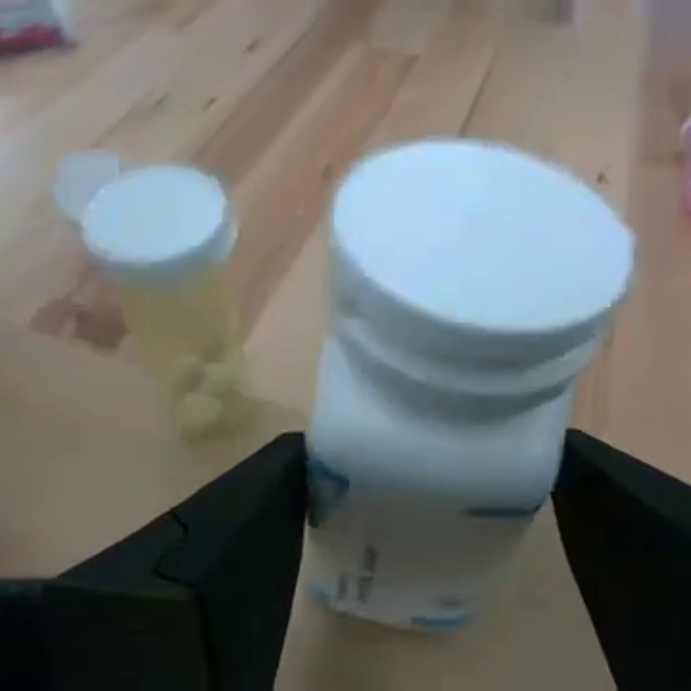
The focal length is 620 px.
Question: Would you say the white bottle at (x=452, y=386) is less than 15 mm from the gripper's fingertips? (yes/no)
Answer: No.

